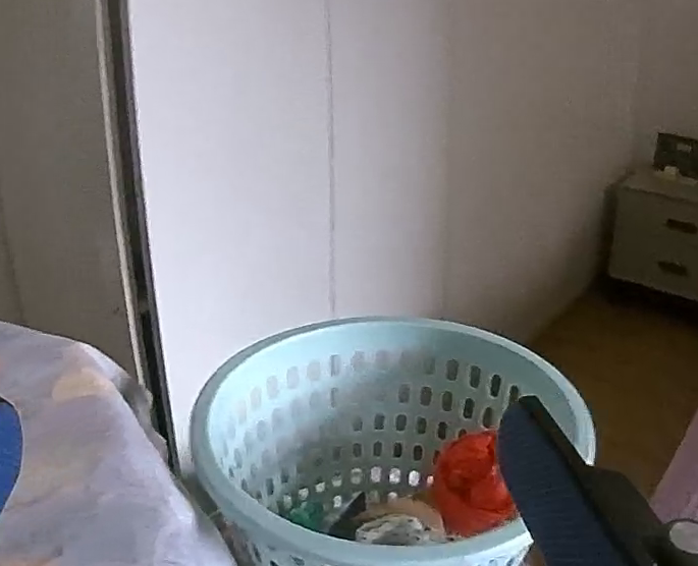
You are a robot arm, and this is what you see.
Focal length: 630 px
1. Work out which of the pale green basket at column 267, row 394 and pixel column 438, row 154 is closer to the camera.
the pale green basket at column 267, row 394
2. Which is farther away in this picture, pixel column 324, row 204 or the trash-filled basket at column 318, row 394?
pixel column 324, row 204
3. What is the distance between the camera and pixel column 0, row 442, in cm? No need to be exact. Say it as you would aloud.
nine centimetres
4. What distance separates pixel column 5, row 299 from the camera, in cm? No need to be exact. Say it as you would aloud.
one hundred seventeen centimetres
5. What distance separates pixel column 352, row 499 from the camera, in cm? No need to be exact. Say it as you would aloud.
fifty-five centimetres
